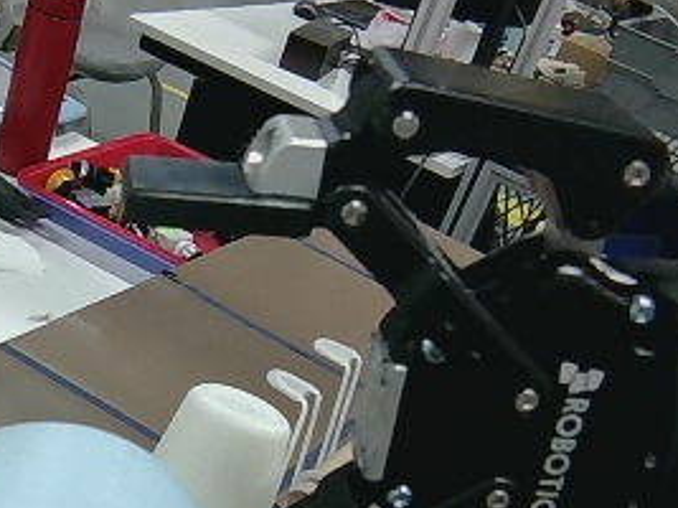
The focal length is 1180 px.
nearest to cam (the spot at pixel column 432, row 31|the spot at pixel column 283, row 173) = the spot at pixel column 283, row 173
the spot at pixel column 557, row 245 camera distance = 262 mm
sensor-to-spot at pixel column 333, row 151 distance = 240 mm
